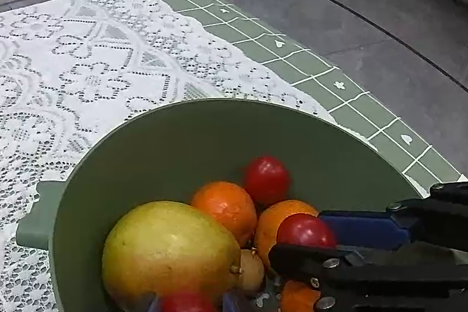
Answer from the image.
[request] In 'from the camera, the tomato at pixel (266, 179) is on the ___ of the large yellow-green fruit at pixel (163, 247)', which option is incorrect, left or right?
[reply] left
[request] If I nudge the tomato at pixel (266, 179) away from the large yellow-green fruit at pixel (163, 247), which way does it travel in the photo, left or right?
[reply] right
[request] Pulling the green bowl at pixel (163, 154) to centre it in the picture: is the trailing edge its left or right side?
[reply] left
